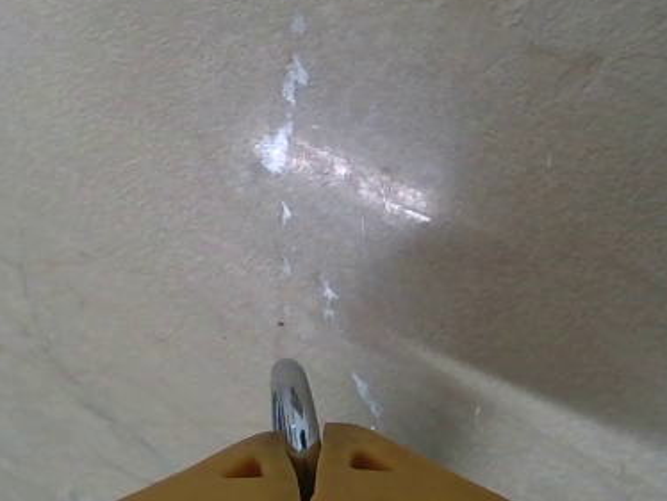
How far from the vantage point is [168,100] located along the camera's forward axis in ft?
0.373

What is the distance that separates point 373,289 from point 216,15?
4.8 cm

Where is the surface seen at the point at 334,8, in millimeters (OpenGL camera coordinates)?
(0, 33, -94)

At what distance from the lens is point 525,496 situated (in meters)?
0.114

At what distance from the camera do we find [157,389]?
0.147 metres

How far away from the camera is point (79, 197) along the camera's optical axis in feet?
0.439

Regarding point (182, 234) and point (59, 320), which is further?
point (59, 320)

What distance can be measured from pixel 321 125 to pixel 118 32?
39 mm

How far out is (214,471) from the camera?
80mm

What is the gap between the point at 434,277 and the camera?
10.4 cm

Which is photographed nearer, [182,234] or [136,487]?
[182,234]

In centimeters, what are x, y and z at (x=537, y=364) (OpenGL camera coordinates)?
(2.9, -1.6, -10.2)

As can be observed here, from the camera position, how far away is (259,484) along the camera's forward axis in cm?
7.7

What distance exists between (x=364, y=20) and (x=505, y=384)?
0.057m

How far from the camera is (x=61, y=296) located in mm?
150

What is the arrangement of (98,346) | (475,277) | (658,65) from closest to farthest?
(658,65) < (475,277) < (98,346)

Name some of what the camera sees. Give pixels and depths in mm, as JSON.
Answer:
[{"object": "padlock", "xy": [296, 412], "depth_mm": 93}]

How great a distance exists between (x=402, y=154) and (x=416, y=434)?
4.8 centimetres
